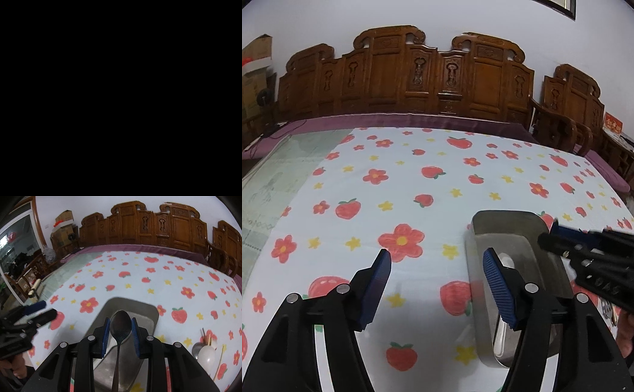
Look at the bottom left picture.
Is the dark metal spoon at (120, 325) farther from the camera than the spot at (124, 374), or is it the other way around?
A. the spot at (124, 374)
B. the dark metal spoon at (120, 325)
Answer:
A
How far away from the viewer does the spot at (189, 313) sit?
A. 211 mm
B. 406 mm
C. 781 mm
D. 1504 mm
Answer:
A
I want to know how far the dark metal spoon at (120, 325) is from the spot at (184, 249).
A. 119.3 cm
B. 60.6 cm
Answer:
A
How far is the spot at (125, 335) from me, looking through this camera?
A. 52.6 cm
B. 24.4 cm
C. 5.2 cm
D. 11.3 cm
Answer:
D
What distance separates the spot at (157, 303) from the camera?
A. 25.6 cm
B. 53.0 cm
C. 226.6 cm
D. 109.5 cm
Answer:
A
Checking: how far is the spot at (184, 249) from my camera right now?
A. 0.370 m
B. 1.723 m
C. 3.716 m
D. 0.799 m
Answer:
D
